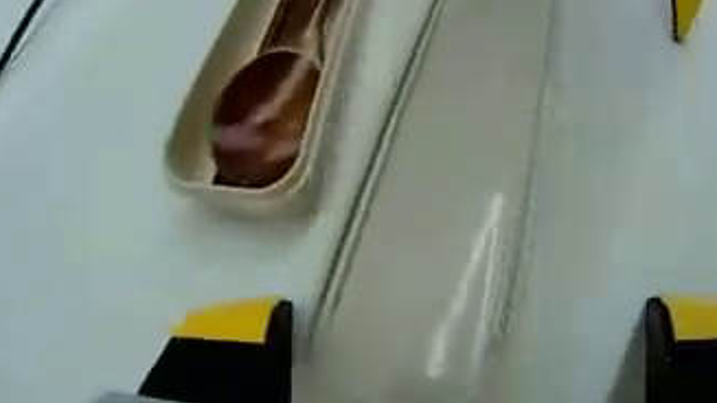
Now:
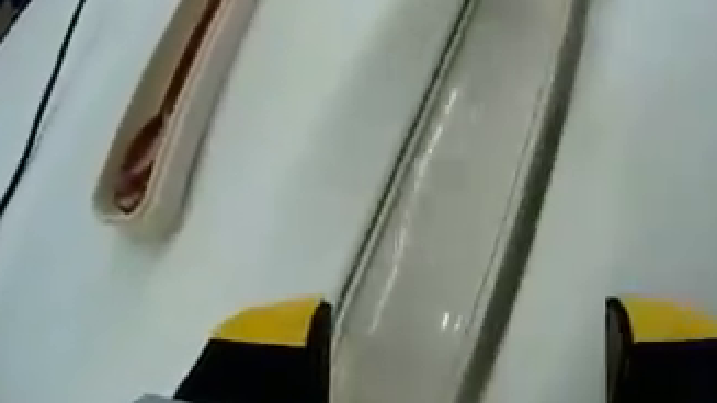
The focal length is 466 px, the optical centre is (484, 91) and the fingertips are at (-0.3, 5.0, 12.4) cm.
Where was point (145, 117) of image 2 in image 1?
[243, 56]
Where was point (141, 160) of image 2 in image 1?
[252, 114]
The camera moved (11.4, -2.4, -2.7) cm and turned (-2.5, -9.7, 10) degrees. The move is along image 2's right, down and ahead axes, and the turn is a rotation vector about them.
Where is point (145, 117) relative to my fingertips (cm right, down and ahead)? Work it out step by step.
Same point in image 1: (243, 56)
Lens distortion: too large to triangulate
Depth ≈ 20.2 cm
Right of the camera ≈ -18.3 cm
Down from the camera ≈ 1.4 cm
From the fingertips = (right, down, depth) − fingertips = (-18.3, 1.4, 20.2) − (-0.3, 5.0, 12.4) = (-18.0, -3.6, 7.8) cm
Would closing now pinch that exact spot? no
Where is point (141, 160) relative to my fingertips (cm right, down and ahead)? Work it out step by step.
Same point in image 1: (252, 114)
Lens distortion: too large to triangulate
Depth ≈ 17.8 cm
Right of the camera ≈ -16.6 cm
Down from the camera ≈ 3.4 cm
From the fingertips = (right, down, depth) − fingertips = (-16.6, 3.4, 17.8) − (-0.3, 5.0, 12.4) = (-16.3, -1.6, 5.4) cm
Would closing now pinch that exact spot? no
